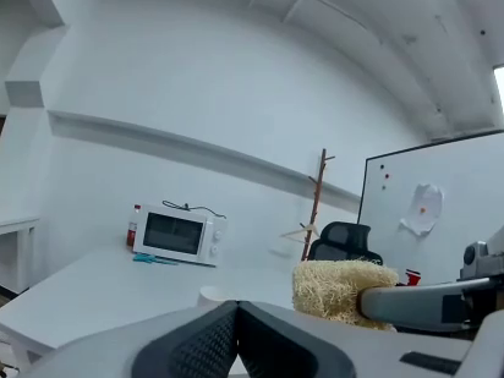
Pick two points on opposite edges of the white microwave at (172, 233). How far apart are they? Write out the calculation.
Actual size ≈ 41.1 cm
Endpoints: (137, 227), (222, 242)
Size in the image = √((222 − 137)² + (242 − 227)²) = 86 px
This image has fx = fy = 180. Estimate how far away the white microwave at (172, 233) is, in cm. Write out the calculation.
Depth = focal length × actual size ÷ size in the image = 180 × 41.1 ÷ 86 = 86.0 cm
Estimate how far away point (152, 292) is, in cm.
52.3
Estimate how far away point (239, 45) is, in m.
1.218
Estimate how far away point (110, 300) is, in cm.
41.3
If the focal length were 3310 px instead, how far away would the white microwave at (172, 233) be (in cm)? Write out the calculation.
Depth = focal length × actual size ÷ size in the image = 3310 × 41.1 ÷ 86 = 1581.9 cm
